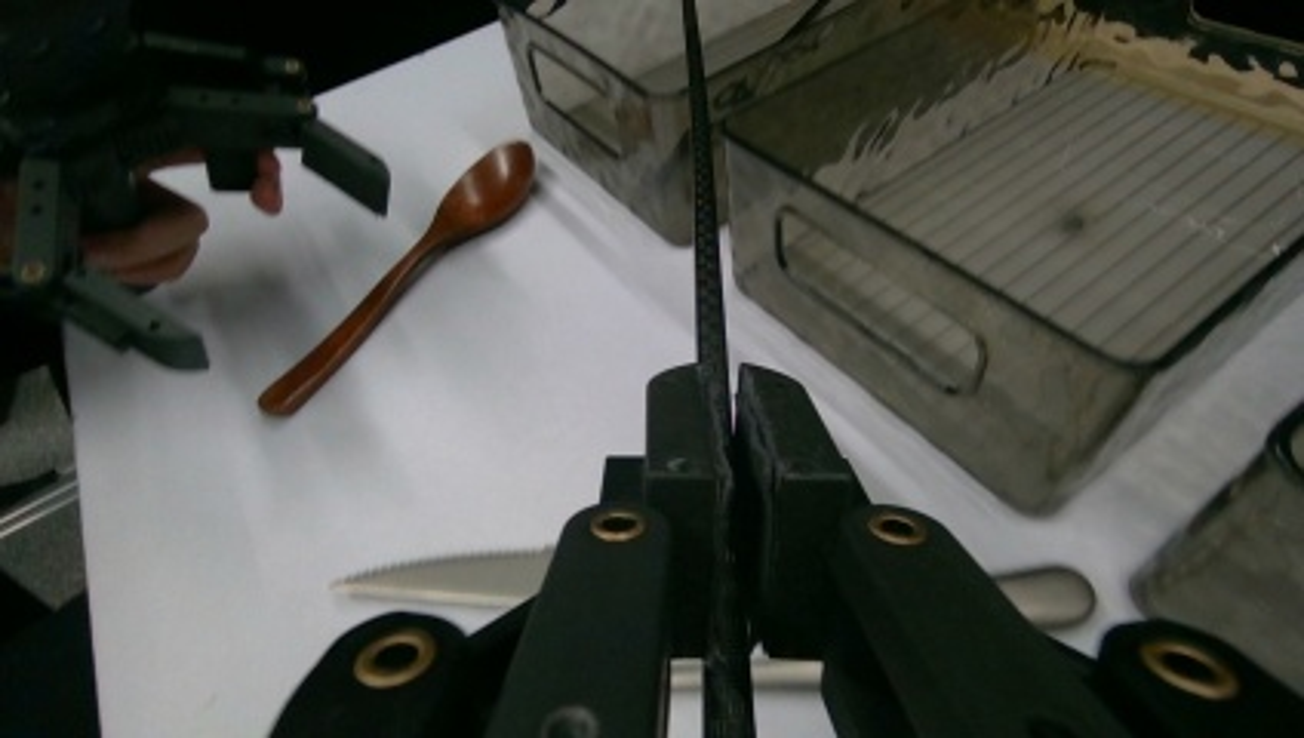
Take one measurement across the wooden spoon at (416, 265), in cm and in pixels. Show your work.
Physical size ≈ 17.8 cm
Endpoints: (267, 415), (530, 152)
Apparent size = sqrt((530 - 267)^2 + (415 - 152)^2) = 372 px
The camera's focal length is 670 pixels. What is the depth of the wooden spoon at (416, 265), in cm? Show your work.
Distance = focal length * physical size / apparent size = 670 * 17.8 / 372 = 32.1 cm
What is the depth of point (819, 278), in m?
0.26
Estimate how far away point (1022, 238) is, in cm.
28.1
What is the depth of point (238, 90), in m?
0.26
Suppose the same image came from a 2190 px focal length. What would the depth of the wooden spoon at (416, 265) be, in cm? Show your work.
Distance = focal length * physical size / apparent size = 2190 * 17.8 / 372 = 104.8 cm
